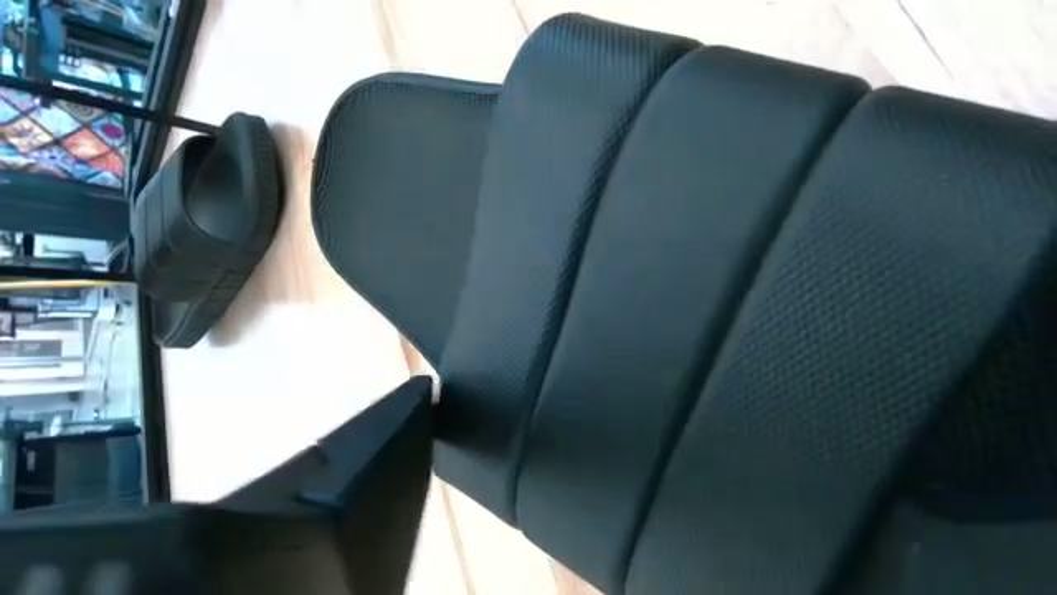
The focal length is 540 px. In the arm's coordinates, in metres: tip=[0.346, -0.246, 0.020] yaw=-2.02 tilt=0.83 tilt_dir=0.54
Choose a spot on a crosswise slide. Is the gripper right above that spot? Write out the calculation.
Crosswise slide: at (702, 250)
Spot straight below the gripper: (582, 396)
Error right in the picture: about 0.039 m
Error up in the picture: about 0.022 m
Picture right, in the arm's axes = (cos(yaw), sin(yaw)) = (cos(-2.02), sin(-2.02)) = (-0.434, -0.901)
Picture up, in the arm's axes = (-sin(yaw), cos(yaw)) = (0.901, -0.434)
Move = error right * picture right + error up * picture up = 0.039 * (-0.434, -0.901) + 0.022 * (0.901, -0.434) = (0.003, -0.045) m
Target = tip + move = (0.346, -0.246) + (0.003, -0.045) = (0.349, -0.291) m
Length of the move = sqrt(0.003^2 + (-0.045)^2) = 0.045 m
Lined up (within 0.02 m)? 0.045 >= 0.02, so no
